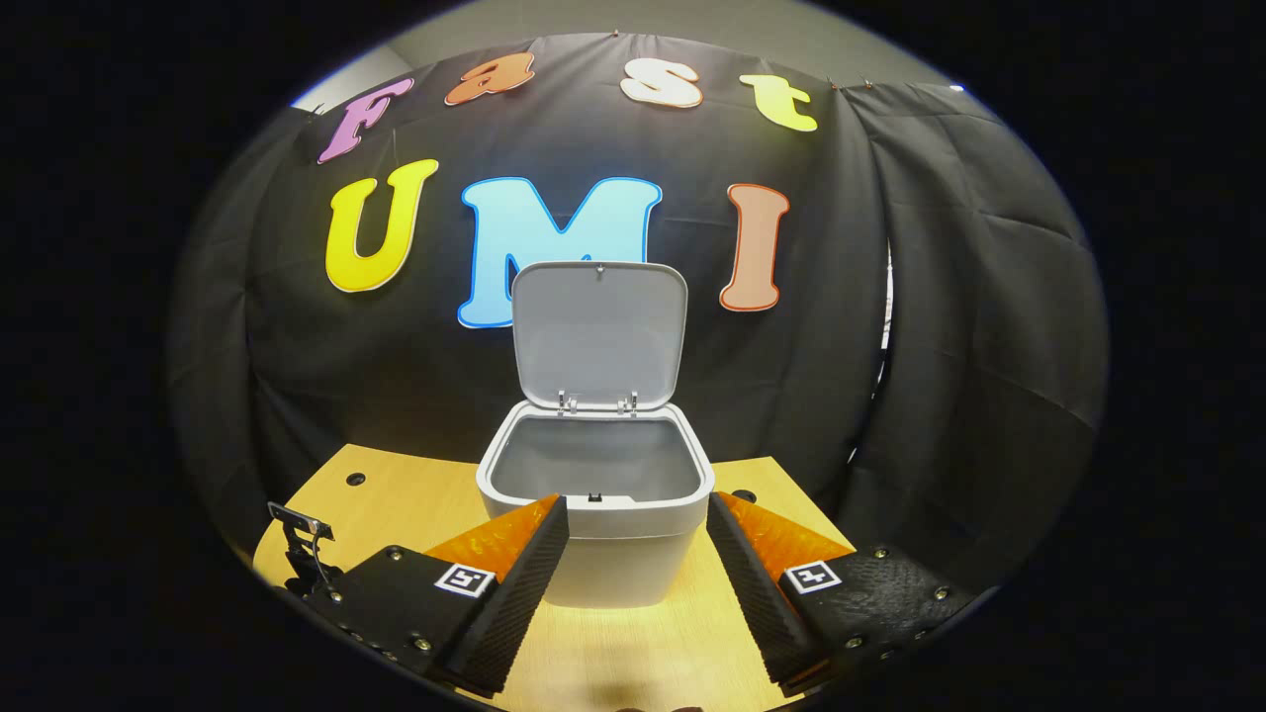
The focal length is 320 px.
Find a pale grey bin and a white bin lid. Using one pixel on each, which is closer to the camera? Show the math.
Pale grey bin: pixel (595, 441), depth ≈ 39.4 cm
White bin lid: pixel (599, 310), depth ≈ 32.3 cm
Comparison: 32.3 < 39.4
Closer: white bin lid
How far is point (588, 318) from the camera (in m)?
0.327
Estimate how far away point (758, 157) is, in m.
0.480
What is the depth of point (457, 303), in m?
0.478
